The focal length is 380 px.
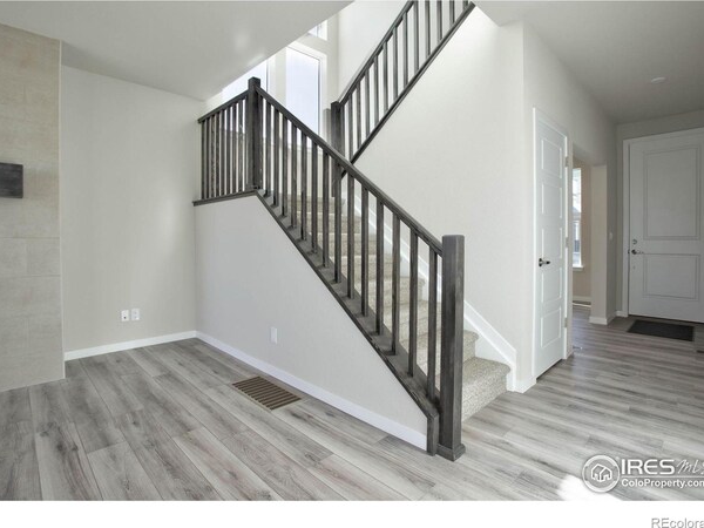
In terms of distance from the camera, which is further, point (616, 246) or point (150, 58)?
point (616, 246)

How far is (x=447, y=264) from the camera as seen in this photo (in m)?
1.86

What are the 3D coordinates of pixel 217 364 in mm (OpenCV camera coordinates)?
(-1162, 868, 3297)

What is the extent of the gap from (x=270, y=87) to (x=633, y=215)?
521cm

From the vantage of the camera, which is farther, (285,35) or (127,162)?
(127,162)

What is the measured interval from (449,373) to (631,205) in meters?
4.96

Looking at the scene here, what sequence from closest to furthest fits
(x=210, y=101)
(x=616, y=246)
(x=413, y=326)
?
1. (x=413, y=326)
2. (x=210, y=101)
3. (x=616, y=246)

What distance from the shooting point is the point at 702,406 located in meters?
2.45

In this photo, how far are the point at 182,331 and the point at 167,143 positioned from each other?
1.98 metres

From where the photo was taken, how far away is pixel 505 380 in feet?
9.03

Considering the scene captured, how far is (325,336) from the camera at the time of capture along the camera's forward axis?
2.51 m

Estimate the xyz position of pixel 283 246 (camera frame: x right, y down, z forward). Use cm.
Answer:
(-52, -13, 289)

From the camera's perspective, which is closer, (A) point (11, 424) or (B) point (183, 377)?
(A) point (11, 424)

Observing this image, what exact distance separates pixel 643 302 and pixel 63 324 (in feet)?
22.3

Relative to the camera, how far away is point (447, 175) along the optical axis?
310cm

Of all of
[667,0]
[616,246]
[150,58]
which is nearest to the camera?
[667,0]

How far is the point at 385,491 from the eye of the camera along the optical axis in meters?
1.61

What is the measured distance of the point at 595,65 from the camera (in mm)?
3389

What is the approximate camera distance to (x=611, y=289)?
200 inches

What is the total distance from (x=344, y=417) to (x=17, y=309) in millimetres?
2480

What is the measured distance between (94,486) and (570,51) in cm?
422

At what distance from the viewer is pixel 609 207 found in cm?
493

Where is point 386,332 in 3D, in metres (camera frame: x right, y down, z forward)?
(0.20, 0.40, 2.24)
